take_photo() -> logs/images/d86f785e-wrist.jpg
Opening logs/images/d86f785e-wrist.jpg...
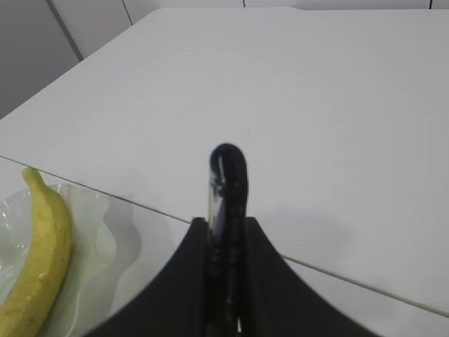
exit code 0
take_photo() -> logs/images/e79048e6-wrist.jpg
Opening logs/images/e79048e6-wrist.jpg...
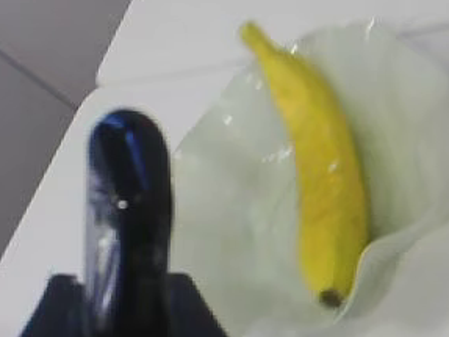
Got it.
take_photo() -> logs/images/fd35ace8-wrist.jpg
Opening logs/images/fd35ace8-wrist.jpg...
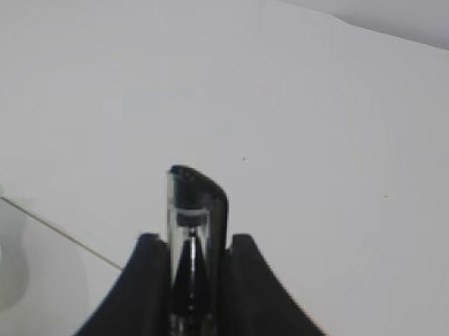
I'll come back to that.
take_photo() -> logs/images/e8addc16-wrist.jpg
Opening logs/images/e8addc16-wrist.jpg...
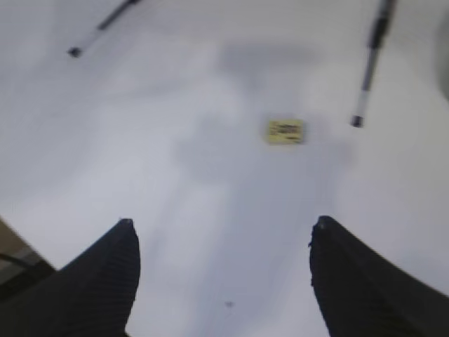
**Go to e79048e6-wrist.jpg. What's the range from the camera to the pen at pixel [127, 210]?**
Estimated at 3.3 in.

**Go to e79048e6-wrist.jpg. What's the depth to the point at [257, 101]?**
Estimated at 22.7 in.

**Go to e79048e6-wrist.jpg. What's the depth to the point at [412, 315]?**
Estimated at 17.8 in.

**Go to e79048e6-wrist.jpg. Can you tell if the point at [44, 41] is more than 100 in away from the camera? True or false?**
false

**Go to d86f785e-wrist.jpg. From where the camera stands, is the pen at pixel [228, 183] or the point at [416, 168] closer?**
the pen at pixel [228, 183]

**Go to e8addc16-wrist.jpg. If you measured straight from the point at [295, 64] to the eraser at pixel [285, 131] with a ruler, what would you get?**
Somewhere around 3.0 in.

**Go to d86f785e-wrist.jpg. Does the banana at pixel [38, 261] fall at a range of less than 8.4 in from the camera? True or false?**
false

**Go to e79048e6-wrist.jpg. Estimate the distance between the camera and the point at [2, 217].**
55.1 in or so.

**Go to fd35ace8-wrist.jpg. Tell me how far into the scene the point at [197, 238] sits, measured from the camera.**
That's 4.3 in.

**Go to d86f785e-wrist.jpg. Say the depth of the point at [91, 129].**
The point at [91, 129] sits about 24.0 in away.

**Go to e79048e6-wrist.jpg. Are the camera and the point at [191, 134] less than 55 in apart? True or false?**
true

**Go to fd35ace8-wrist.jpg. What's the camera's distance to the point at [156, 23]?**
Estimated at 31.0 in.

